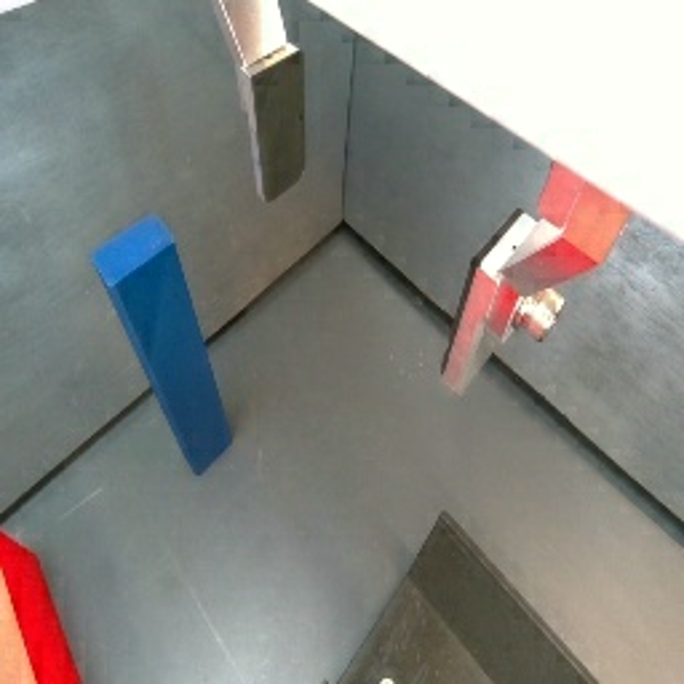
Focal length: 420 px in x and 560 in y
[request] Based on this photo, what's the distance between the spot at pixel (46, 231) and the spot at pixel (25, 73)? [mm] Tell me briefly.
[reply] Roughly 78 mm in a straight line.
[request] If you stretched a string from the spot at pixel (311, 65) straight to the spot at pixel (663, 335), how long would it be? [mm] Tell me briefly.
[reply] Somewhere around 324 mm.
[request] How far does the spot at pixel (46, 231) lie from the point of view of this shot? [mm] Tell me briefly.
[reply] It's 285 mm away.
[request] Give the depth of the spot at pixel (25, 73) relative to the camera. [mm] Tell me briefly.
[reply] Estimated at 276 mm.
[request] Of the spot at pixel (311, 65) and the spot at pixel (121, 634), which sits deeper in the scene? Tell me briefly.
[reply] Farther: the spot at pixel (311, 65)
[request] How far is the spot at pixel (655, 402) from where the picture was taken? [mm] Tell me briefly.
[reply] That's 283 mm.
[request] What is the distance between the camera and the spot at pixel (364, 583)? [mm] Tell me briefly.
[reply] About 266 mm from the camera.
[request] Report the depth value at the spot at pixel (663, 335). [mm] Tell me briefly.
[reply] The spot at pixel (663, 335) sits about 282 mm away.
